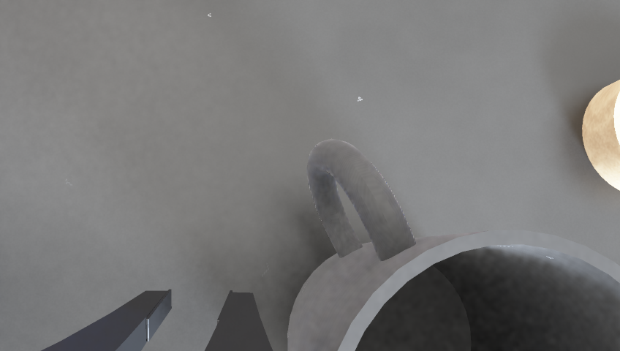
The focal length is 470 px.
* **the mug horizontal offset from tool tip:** right by 8.8 centimeters
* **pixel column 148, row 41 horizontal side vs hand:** left
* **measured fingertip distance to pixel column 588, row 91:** 21.0 centimeters
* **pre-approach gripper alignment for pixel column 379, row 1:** right by 6.0 centimeters and up by 9.7 centimeters
